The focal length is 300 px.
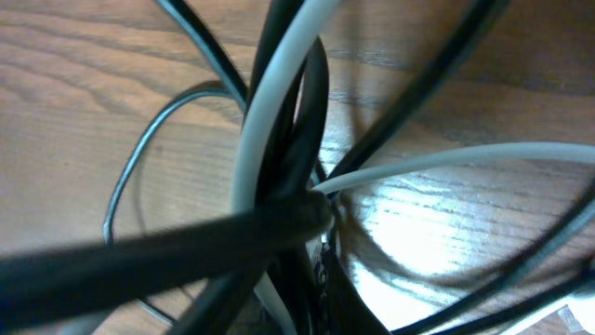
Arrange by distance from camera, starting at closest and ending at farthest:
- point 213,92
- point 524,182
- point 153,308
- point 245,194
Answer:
point 245,194 < point 524,182 < point 213,92 < point 153,308

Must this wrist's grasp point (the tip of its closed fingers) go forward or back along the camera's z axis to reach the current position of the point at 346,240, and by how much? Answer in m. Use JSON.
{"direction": "forward", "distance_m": 0.038}

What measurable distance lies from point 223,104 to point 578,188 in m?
0.130

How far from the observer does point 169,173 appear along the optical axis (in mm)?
167

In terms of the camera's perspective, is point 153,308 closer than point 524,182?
No

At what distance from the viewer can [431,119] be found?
0.101 m

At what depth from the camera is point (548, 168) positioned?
0.301ft

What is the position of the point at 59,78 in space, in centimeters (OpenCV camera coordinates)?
(-14.1, -5.2, 17.9)

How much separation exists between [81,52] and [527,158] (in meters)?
0.209

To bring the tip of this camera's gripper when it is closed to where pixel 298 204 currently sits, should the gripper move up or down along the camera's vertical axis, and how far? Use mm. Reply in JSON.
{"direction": "up", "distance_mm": 26}

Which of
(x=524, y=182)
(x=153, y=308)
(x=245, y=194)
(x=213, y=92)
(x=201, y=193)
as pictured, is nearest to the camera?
(x=245, y=194)

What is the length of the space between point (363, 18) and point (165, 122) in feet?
0.355

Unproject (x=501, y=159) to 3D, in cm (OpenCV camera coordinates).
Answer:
(6.6, -0.2, 9.6)

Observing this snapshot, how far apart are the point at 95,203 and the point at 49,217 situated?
3.09 inches

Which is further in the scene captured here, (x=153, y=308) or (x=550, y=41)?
(x=153, y=308)

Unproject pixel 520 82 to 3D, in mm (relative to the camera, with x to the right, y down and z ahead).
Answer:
(66, -24, 87)

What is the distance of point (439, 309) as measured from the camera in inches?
4.94

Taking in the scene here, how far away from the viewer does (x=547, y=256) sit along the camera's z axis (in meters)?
0.101

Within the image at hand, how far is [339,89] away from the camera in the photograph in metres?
0.110

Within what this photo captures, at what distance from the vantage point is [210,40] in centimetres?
12.4

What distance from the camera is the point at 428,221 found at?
0.114 meters

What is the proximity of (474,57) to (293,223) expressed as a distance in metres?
0.075

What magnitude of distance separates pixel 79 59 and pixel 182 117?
7.5cm

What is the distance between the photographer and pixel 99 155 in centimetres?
19.0

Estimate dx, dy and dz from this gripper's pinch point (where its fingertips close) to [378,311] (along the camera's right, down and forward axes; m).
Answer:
(0.039, 0.033, 0.045)

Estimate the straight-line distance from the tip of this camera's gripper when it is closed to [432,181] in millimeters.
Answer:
59

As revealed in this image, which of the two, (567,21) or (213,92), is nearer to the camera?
(567,21)
